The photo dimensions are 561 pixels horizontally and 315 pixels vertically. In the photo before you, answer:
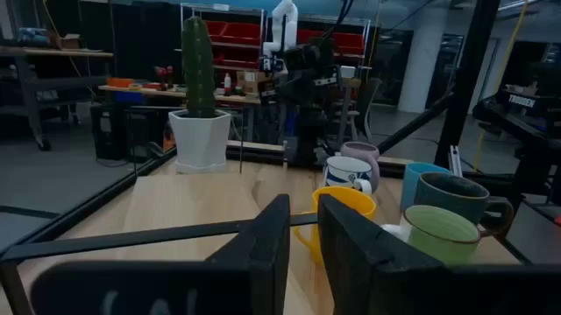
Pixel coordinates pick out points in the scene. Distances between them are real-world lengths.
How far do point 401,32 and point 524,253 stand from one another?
16.028ft

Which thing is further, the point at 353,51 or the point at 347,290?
the point at 353,51

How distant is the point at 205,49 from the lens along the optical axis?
62.9cm

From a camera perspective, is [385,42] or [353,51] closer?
[353,51]

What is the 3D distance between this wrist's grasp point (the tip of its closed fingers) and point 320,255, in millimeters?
338

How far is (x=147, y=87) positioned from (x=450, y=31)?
4516 mm

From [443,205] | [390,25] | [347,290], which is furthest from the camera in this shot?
[390,25]

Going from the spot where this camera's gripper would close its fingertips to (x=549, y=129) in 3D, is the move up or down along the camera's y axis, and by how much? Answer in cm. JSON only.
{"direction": "up", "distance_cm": 10.4}

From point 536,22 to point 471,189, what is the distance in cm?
543.4

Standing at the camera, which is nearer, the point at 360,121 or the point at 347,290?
the point at 347,290

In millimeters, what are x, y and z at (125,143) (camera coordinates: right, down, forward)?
(-1629, -175, 2937)

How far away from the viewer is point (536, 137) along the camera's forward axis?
2.403 ft

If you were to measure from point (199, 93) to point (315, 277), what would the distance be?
0.464m

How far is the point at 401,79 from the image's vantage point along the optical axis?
15.583 ft

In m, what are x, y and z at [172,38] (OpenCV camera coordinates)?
(-1.477, -1.637, 3.784)

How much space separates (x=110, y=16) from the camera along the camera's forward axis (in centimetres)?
372.7

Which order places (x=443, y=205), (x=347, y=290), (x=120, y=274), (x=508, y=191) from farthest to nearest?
(x=508, y=191) → (x=443, y=205) → (x=347, y=290) → (x=120, y=274)

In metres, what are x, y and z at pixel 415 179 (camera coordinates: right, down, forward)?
(0.256, 0.039, 0.545)

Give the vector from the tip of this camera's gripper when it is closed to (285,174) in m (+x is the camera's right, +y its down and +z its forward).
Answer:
(-0.002, 0.018, 0.613)

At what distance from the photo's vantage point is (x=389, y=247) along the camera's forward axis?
0.213ft

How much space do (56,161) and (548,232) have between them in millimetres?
3452

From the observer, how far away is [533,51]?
4.208m

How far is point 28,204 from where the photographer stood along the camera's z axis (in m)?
1.975

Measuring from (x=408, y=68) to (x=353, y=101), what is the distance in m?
2.616

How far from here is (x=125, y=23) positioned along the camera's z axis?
374.5 centimetres

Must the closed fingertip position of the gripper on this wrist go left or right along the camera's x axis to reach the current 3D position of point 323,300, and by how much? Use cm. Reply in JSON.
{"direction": "right", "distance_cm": 4.0}

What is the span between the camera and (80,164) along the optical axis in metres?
2.693
